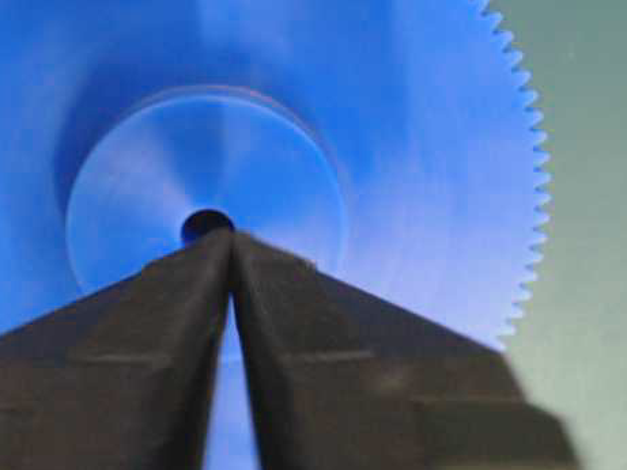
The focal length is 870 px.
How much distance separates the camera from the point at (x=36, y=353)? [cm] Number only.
9.7

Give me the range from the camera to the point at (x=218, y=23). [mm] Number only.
183

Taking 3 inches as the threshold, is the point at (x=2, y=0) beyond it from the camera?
yes

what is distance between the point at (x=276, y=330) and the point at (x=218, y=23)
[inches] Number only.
3.8

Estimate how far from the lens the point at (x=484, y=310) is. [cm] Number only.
21.1

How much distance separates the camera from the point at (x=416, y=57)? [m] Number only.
0.189

